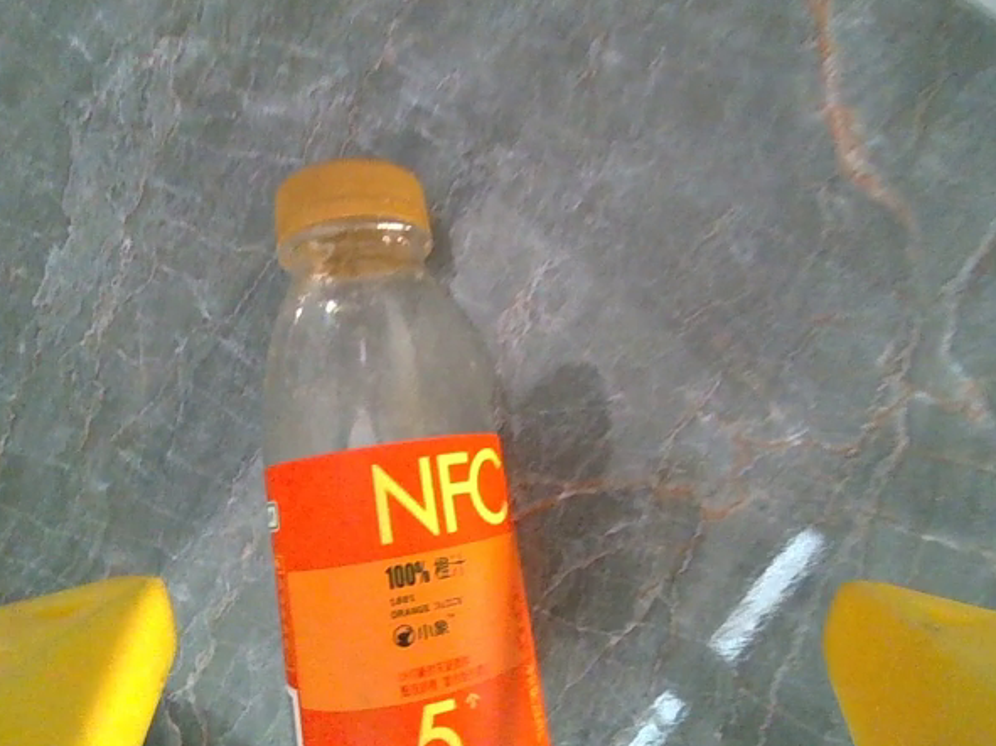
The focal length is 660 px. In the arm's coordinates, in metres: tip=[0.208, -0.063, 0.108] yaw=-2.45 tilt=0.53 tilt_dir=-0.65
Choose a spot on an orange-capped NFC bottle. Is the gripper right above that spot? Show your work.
Orange-capped NFC bottle: at (398, 553)
Spot straight below the gripper: (544, 503)
Offset right in the picture ≈ -0.026 m
Offset up in the picture ≈ -0.002 m
Picture right, in the arm's axes = (cos(yaw), sin(yaw)) = (cos(-2.45), sin(-2.45)) = (-0.770, -0.638)
Picture up, in the arm's axes = (-sin(yaw), cos(yaw)) = (0.638, -0.770)
Move = offset right × picture right + offset up × picture up = -0.026 × (-0.770, -0.638) + (-0.002) × (0.638, -0.770) = (0.019, 0.018) m
Target = tip + move = (0.208, -0.063) + (0.019, 0.018) = (0.227, -0.045) m
Length of the move = √(0.019² + 0.018²) = 0.026 m
Lined up (within 0.02 m)? 0.026 ≥ 0.02, so no
